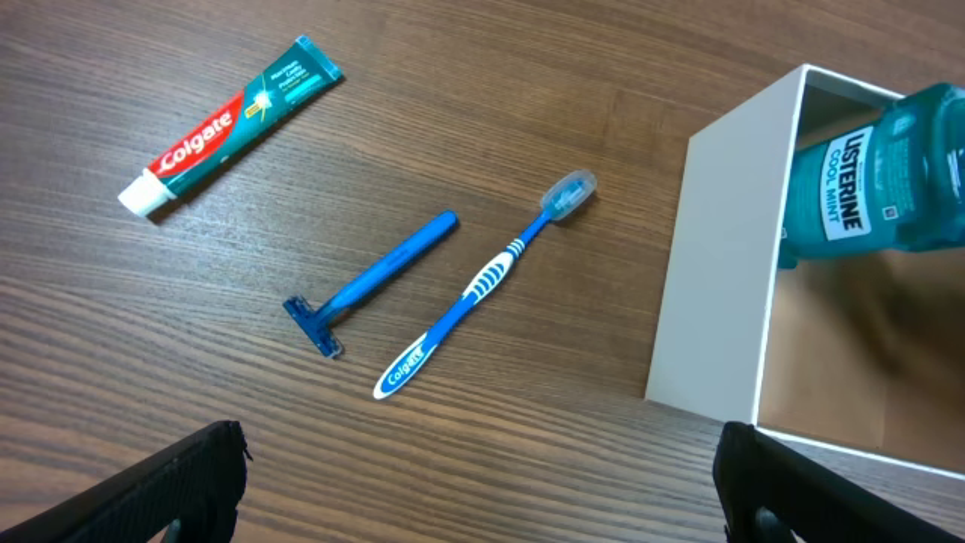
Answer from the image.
Q: When the teal toothpaste tube is pulled away from the teal mouthwash bottle at 876,180, which side of the teal toothpaste tube goes first, right or left?
A: left
Q: Suppose the teal toothpaste tube moved straight down the image without any sideways drift. Would it end up in the left half of the frame?
A: yes
Q: Viewed upside down, would the teal mouthwash bottle at 876,180 look lower in the photo than the teal toothpaste tube?
A: no
